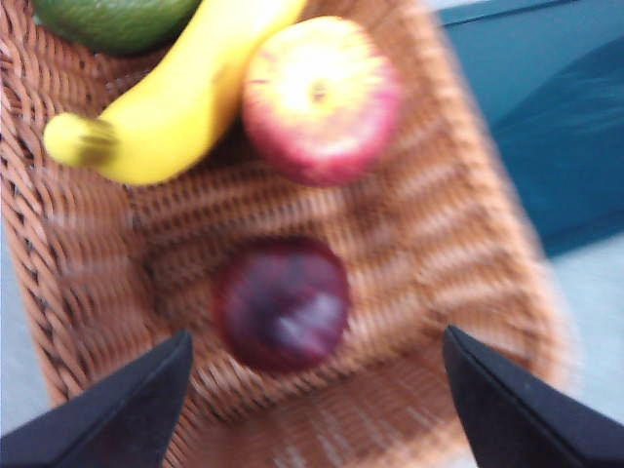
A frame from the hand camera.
how far the basket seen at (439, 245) from gripper fingers 4.6 inches.
Break down the path from the hand to the green fruit into its three gripper-frame parts. 3.6 inches to the left, 3.6 inches up, 4.7 inches forward.
on the wrist cam picture how far up or down is the banana from where the fingers aim 2.2 inches up.
Left or right of the claw is the banana? Left.
How far in front of the tool tip does the plum sit along the gripper's axis, ignoring sideways offset? 1.7 inches.
Which ways, and how much each, should the gripper shift so its fingertips land on the red apple? 0.0 inches to the left, 2.4 inches up, 3.3 inches forward.
